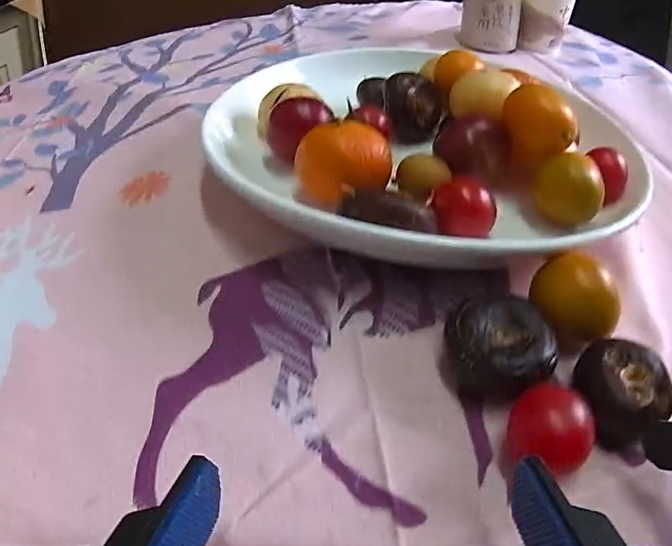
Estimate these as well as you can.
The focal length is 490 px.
Prompt: How far is the spot at [478, 216] from me, looking through this camera (mm)? Just the number.
Response: 205

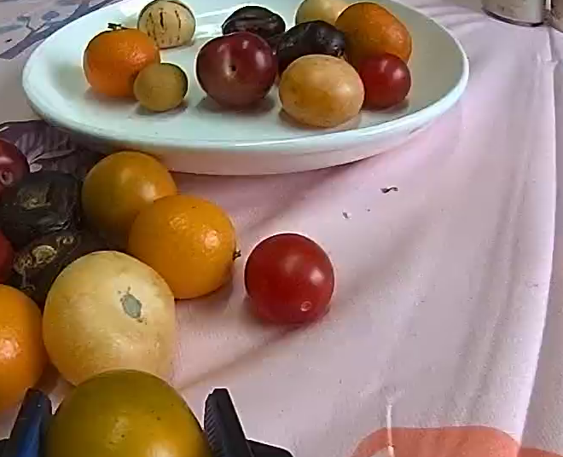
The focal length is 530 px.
Prompt: How far is the spot at [422, 368] from me, looking through this camera (mm)? Just the number.
Response: 156

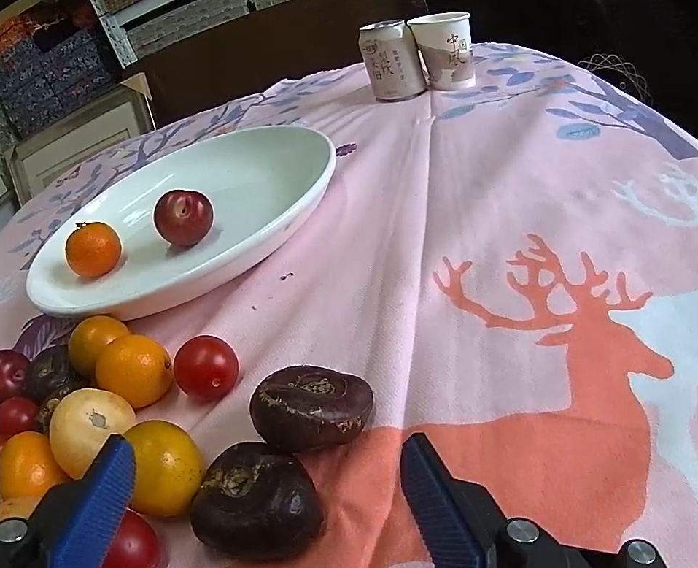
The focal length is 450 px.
Prompt: How far is the spot at [379, 7] from me, looking through this camera (mm)? Just the number.
Response: 1086

